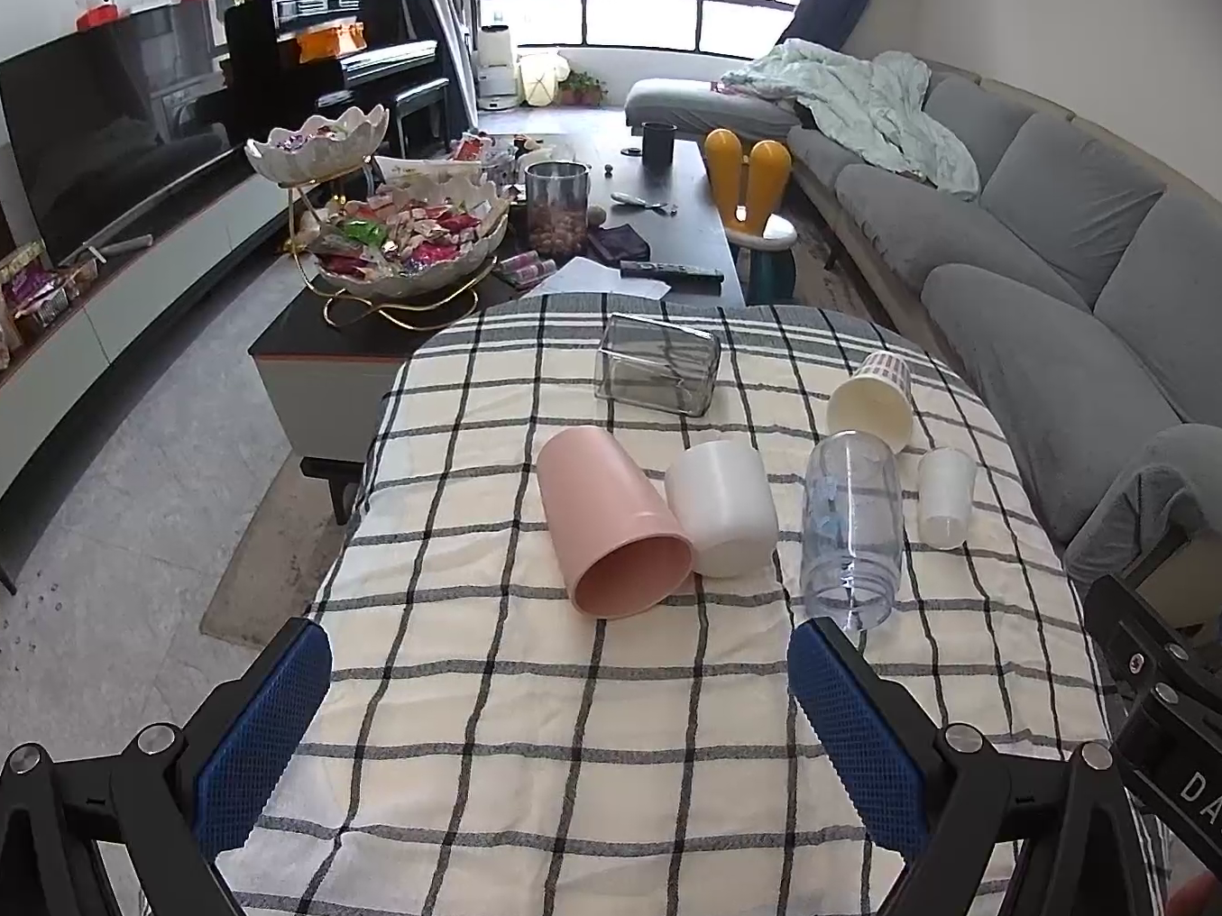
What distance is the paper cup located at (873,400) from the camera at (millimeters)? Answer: Looks like 384 millimeters.
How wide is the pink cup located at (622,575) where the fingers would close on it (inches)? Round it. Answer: It measures about 3 inches.
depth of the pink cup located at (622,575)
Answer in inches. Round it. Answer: It's about 13 inches away.
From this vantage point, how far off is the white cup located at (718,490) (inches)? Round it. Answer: Around 13 inches.
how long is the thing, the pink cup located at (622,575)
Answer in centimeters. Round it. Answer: I make the pink cup located at (622,575) about 12 centimeters.
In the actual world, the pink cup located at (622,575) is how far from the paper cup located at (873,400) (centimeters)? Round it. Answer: Estimated: 25 centimeters.
